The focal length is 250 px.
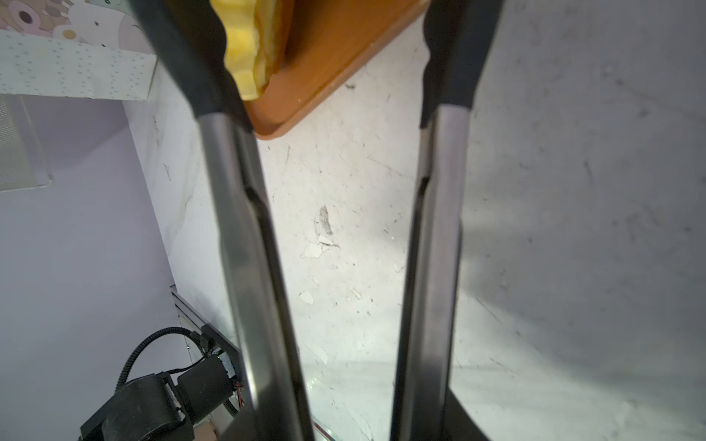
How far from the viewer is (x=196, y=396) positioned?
319 mm

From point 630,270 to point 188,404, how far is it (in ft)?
1.397

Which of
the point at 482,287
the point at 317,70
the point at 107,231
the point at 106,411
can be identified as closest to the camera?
the point at 482,287

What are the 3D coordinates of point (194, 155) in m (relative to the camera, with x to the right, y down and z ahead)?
(-0.177, -0.063, 0.286)

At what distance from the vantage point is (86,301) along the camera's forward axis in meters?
0.480

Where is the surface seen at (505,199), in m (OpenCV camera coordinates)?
(0.058, -0.005, 0.092)

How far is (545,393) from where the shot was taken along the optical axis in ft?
0.324

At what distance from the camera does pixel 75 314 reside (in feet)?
1.540

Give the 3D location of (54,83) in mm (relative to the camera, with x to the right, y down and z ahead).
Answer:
(-327, -135, 276)

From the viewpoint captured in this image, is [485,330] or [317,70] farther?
[317,70]

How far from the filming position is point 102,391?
1.655 ft

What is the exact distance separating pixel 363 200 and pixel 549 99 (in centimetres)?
8.5

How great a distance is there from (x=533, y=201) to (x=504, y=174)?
1.3cm

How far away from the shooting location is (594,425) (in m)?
0.091

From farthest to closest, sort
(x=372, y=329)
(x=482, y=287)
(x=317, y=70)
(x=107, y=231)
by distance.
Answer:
1. (x=107, y=231)
2. (x=372, y=329)
3. (x=317, y=70)
4. (x=482, y=287)

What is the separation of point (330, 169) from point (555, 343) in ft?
0.413

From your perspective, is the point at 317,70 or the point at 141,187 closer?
the point at 317,70

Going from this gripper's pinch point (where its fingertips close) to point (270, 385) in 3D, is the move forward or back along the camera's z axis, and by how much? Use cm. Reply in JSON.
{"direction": "back", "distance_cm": 4.2}

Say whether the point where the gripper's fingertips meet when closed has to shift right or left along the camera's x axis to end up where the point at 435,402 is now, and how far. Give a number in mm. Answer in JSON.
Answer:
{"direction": "right", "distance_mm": 20}

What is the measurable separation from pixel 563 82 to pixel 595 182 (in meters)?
0.030

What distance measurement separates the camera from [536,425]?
10.4 cm

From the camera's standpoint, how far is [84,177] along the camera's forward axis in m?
0.464

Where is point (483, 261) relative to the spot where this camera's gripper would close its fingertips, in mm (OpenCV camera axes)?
(57, -32, 9)

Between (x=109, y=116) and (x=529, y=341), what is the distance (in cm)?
69.1

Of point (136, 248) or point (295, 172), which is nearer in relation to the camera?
point (295, 172)

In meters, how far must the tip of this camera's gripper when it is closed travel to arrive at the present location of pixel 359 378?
0.102

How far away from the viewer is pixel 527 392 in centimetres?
10.3
